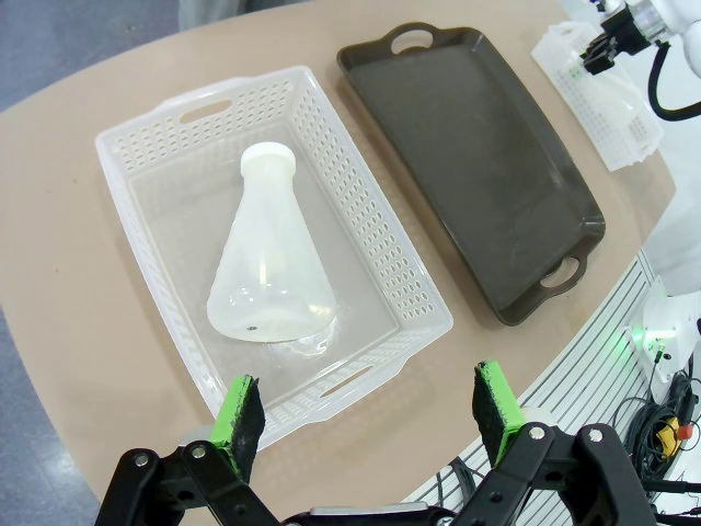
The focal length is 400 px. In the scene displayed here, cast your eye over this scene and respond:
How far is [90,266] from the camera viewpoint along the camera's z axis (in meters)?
0.322

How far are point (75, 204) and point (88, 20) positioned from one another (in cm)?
162.9

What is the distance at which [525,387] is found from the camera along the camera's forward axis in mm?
443

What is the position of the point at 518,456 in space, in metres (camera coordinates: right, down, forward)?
(0.039, 0.044, 0.080)

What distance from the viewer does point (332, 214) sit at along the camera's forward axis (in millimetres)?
412

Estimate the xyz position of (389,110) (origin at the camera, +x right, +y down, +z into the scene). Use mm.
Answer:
(49, -196, 464)

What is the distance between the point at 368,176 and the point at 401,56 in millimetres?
259

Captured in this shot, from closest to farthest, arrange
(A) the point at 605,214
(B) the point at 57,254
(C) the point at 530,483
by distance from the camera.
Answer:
(C) the point at 530,483
(B) the point at 57,254
(A) the point at 605,214

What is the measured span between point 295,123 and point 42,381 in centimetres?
37.3

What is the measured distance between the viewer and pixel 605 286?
0.531 metres

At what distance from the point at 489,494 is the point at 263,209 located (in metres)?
0.286

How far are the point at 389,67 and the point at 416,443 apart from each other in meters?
0.461

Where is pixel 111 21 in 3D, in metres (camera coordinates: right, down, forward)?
(-1.040, -1.074, 1.260)

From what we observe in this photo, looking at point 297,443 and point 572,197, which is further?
point 572,197

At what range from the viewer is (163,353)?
1.081 ft

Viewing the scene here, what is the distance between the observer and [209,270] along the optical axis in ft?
1.178

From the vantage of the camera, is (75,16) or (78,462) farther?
(75,16)

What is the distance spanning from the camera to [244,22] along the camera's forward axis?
43.4 cm

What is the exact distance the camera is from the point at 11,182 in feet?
1.001

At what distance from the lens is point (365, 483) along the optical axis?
14.14 inches

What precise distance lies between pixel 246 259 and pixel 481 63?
1.619ft

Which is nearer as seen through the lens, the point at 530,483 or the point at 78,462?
the point at 530,483

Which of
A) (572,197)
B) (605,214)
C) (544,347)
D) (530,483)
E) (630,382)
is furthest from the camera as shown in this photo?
(630,382)
